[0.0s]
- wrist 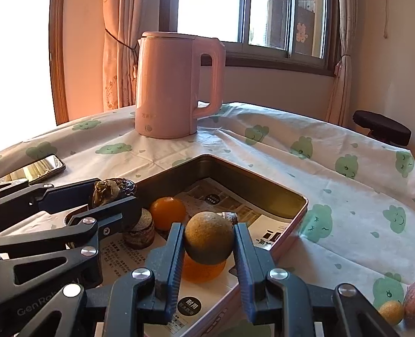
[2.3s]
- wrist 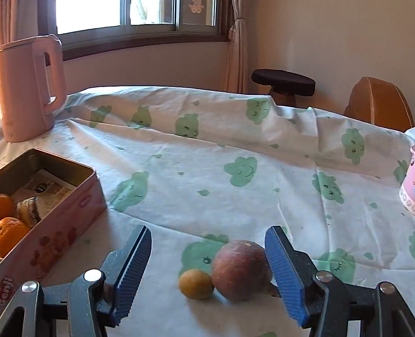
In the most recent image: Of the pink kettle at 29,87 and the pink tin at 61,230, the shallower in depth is the pink tin.
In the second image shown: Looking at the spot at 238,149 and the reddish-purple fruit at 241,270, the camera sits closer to the reddish-purple fruit at 241,270.
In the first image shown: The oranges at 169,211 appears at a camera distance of 22.3 centimeters.
